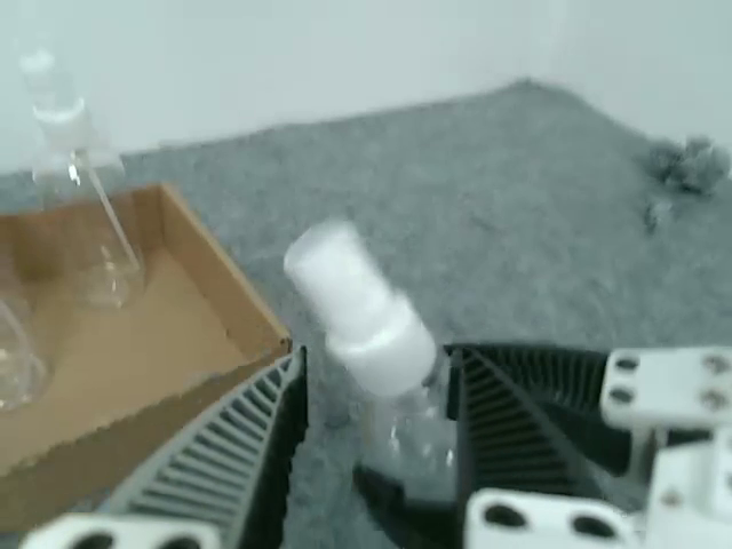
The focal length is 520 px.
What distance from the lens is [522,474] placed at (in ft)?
0.271

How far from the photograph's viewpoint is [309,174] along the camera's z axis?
1.561 feet

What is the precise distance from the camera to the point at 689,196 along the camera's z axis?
0.499m

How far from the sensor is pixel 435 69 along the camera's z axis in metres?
0.640

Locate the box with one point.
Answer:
(230, 304)

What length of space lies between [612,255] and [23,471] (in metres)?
0.421

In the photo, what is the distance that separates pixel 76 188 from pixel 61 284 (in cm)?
9.0

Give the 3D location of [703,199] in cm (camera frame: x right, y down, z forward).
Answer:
(32.7, -7.4, 49.7)

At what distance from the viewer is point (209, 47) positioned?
1.604ft

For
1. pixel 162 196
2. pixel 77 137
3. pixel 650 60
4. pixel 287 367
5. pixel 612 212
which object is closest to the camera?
pixel 287 367

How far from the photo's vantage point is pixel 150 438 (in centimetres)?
24.7

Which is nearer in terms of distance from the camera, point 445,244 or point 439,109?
point 445,244

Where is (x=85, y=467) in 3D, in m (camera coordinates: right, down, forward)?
(-0.125, 0.086, 0.233)

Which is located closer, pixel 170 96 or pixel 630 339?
pixel 630 339

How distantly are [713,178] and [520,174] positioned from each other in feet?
0.605

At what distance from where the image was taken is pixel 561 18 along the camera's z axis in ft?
2.228

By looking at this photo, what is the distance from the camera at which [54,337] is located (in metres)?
0.324

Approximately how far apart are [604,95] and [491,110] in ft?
0.585
